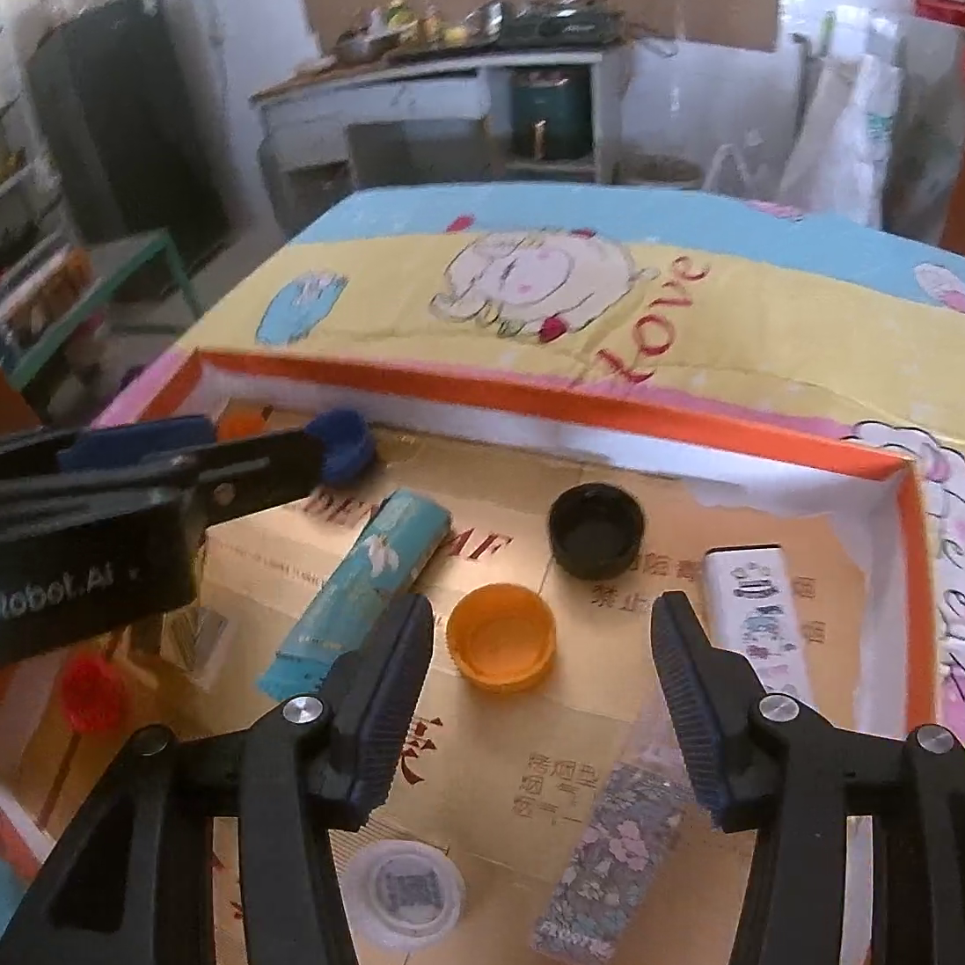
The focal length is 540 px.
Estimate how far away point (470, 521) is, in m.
0.18
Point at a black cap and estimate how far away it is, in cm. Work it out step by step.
Location: (596, 528)
Endpoints: (596, 482), (596, 581)
Apparent size = 581 - 482 = 99 px
Real size ~ 3.2 cm
Distance = focal length * real size / apparent size = 540 * 3.2 / 99 = 17.5 cm
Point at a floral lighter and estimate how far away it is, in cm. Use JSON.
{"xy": [618, 847], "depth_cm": 9.7}
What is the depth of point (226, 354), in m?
0.21
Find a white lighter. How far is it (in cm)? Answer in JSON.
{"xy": [759, 618], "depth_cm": 13.8}
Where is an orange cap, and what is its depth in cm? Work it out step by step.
Location: (501, 638)
Endpoints: (446, 644), (556, 633)
Apparent size = sqrt((556 - 446)**2 + (644 - 633)**2) = 111 px
Real size ~ 3.1 cm
Distance = focal length * real size / apparent size = 540 * 3.1 / 111 = 15.1 cm
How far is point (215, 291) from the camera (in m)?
1.90
